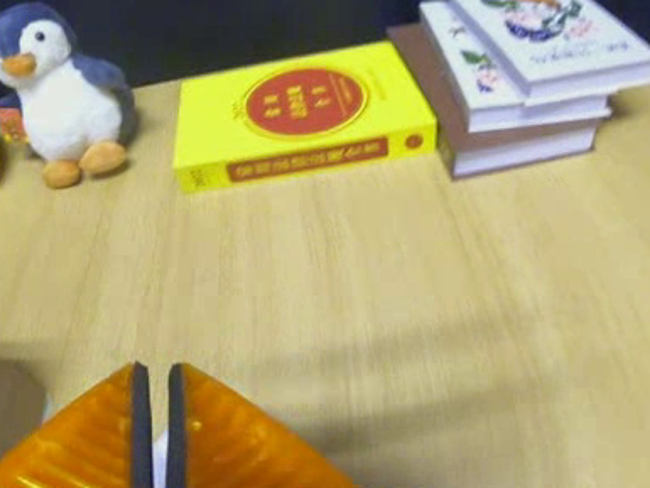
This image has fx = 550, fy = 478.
Prompt: Going by depth from the camera, is the spot at pixel <346, 374> the nearer one relative to the spot at pixel <557, 208>?
Response: Yep

Prompt: what is distance between the spot at pixel <134, 161> and the spot at pixel <557, 208>
Give it in millimeters. Roughly is fine. Answer in a sentence.
Response: The vector from the spot at pixel <134, 161> to the spot at pixel <557, 208> has a length of 431 millimeters.

Prompt: Which one is less deep in the scene, the spot at pixel <519, 348> or the spot at pixel <449, 201>? Answer in a sentence.
Response: Of the spot at pixel <519, 348> and the spot at pixel <449, 201>, nearest the camera position is the spot at pixel <519, 348>.

Prompt: Determine whether the spot at pixel <70, 230> is positioned at a distance of less than 300 millimeters from the camera.
Response: Nope

Prompt: need distance the spot at pixel <449, 201> to the spot at pixel <346, 374>
Give it in millimeters. Roughly is fine. Answer in a sentence.
Response: From the spot at pixel <449, 201> to the spot at pixel <346, 374> it is 194 millimeters.

Prompt: What's the depth of the spot at pixel <134, 161> in this frame (millimeters)? Roughly is fine. Answer in a sentence.
Response: The spot at pixel <134, 161> has a depth from the camera of 565 millimeters.

